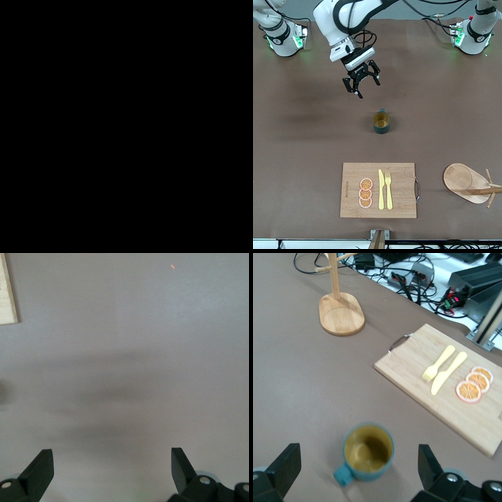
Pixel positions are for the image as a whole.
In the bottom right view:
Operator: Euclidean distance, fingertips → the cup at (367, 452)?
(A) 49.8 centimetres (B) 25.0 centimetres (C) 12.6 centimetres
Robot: (B) 25.0 centimetres
